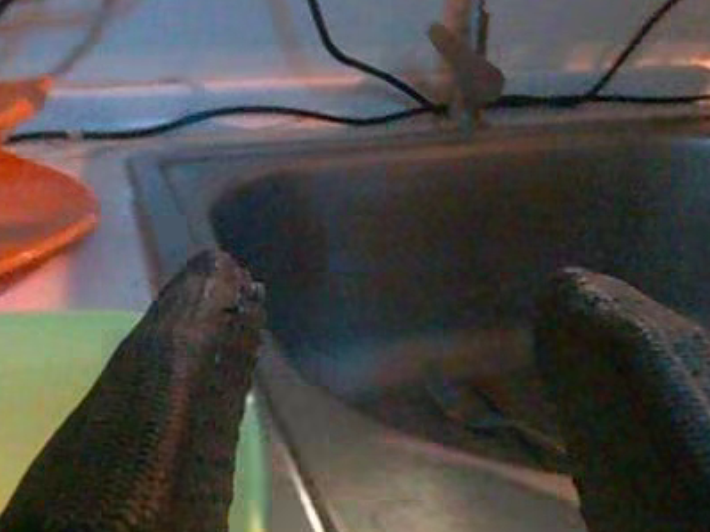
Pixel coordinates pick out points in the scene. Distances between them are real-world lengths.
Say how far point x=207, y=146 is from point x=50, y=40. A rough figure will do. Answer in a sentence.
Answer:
distance from point x=207, y=146 to point x=50, y=40 is roughly 5 inches
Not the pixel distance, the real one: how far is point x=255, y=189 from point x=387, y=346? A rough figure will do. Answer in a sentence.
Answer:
From point x=255, y=189 to point x=387, y=346 it is 6 inches.
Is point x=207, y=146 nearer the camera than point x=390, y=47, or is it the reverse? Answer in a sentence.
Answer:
From the camera's viewpoint, the closer of point x=207, y=146 and point x=390, y=47 is point x=207, y=146.
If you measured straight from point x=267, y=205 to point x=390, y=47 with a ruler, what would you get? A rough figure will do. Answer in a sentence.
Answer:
Measured in 3D, the distance from point x=267, y=205 to point x=390, y=47 is 8 inches.
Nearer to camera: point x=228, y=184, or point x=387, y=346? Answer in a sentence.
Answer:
Of point x=228, y=184 and point x=387, y=346, the one in front from the camera's view is point x=228, y=184.
